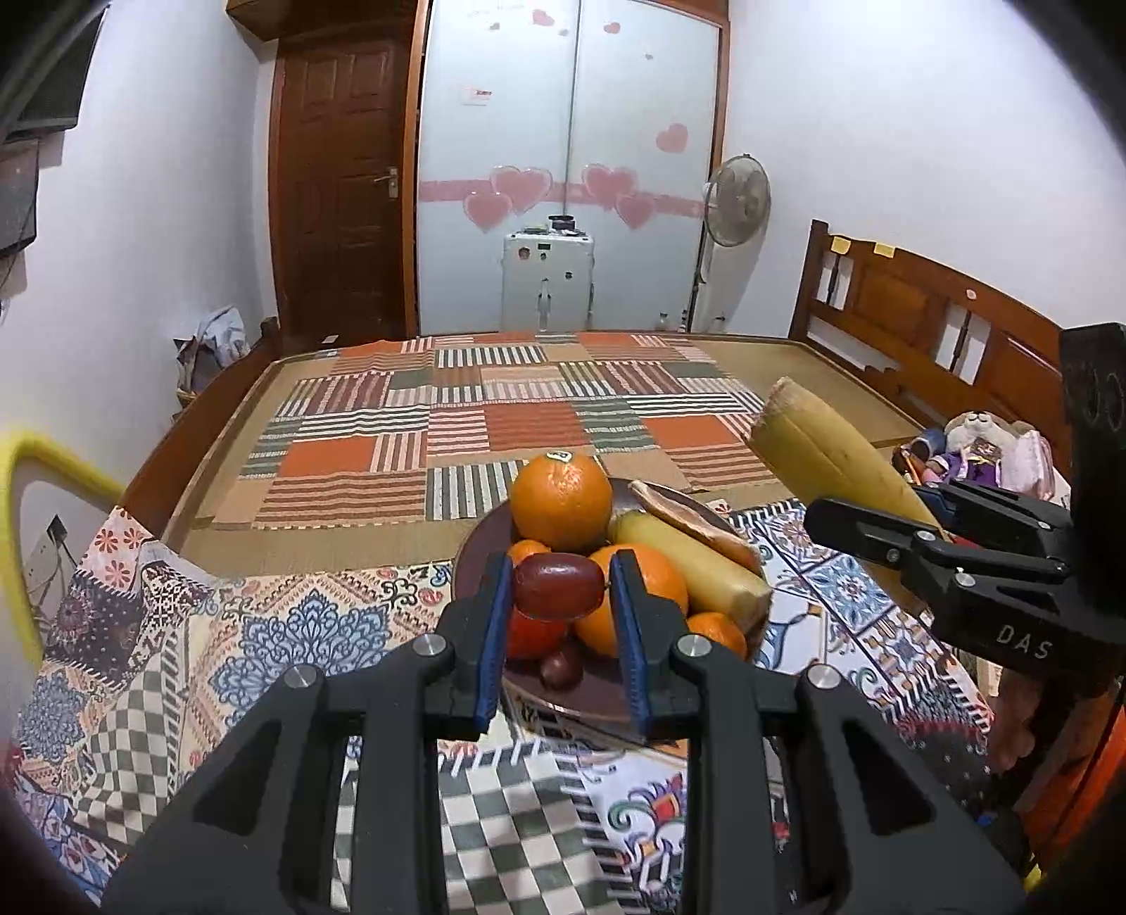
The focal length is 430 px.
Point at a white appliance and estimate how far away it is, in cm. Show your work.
Position in the image: (548, 281)
Endpoints: (502, 279), (592, 282)
Apparent size = √((592 − 502)² + (282 − 279)²) = 90 px
Real size ≈ 35.8 cm
Depth = focal length × real size ÷ apparent size = 430 × 35.8 ÷ 90 = 171.0 cm
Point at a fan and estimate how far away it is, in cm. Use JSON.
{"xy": [737, 191], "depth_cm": 143.5}
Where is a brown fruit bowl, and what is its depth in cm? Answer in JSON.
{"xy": [584, 692], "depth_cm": 19.4}
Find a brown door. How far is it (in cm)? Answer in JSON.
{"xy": [338, 189], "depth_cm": 190.4}
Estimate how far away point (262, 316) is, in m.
2.103
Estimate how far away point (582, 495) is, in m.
0.265
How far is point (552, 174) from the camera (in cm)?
171.1
